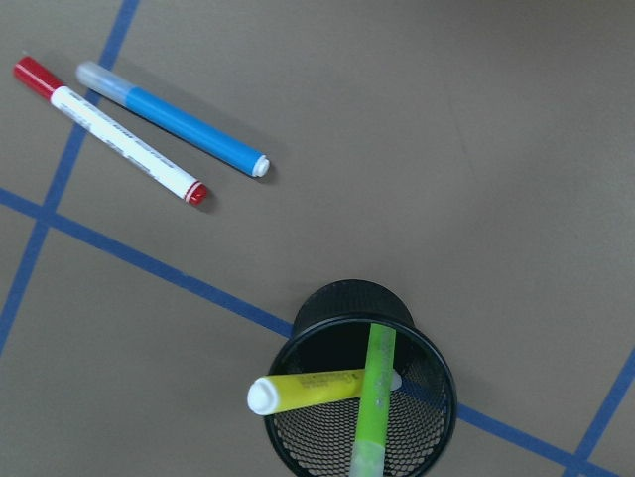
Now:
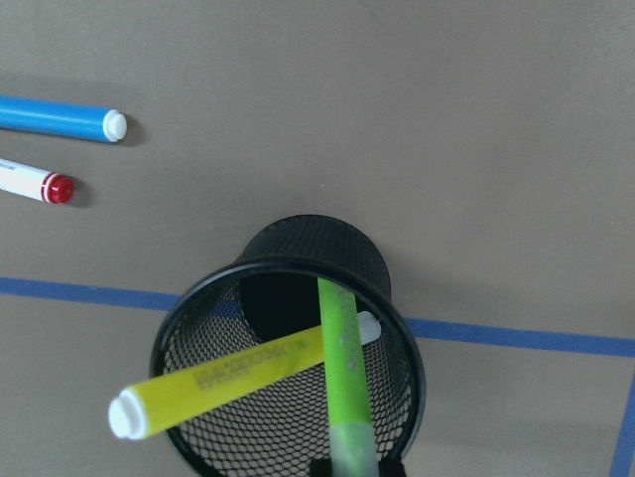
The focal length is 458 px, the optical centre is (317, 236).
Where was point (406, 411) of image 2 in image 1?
[430, 448]
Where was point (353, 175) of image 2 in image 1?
[415, 265]
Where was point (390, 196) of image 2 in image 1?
[435, 289]
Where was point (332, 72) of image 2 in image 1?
[428, 189]
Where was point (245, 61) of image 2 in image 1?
[371, 158]
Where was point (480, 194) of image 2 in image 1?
[498, 310]
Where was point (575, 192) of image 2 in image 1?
[562, 333]
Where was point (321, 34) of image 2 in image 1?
[431, 162]
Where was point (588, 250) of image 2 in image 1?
[557, 377]
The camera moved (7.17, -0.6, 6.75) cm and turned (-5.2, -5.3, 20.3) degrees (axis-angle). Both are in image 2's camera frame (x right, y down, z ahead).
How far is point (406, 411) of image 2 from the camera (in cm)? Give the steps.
In image 1: (430, 448)
Lens distortion: small
With the camera's turn undone = (430, 448) rotated by (5.2, 5.3, -20.3) degrees = (531, 347)
Parallax in x = 531 - 406 = 125 px
Pixels from centre = 531 - 317 = 214 px
Depth = (focal length * move right - pixels from centre * move ahead) / parallax = (458 * 7.17 - 214 * 6.75) / 125 = (3283.86 - 1444.5) / 125 = 1839.36 / 125 = 14.7 cm
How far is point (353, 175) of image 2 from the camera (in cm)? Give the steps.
In image 1: (415, 265)
Lens distortion: small
With the camera's turn undone = (415, 265) rotated by (5.2, 5.3, -20.3) degrees = (456, 180)
Parallax in x = 456 - 353 = 103 px
Pixels from centre = 456 - 317 = 139 px
Depth = (focal length * move right - pixels from centre * move ahead) / parallax = (458 * 7.17 - 139 * 6.75) / 103 = (3283.86 - 938.25) / 103 = 2345.61 / 103 = 22.8 cm
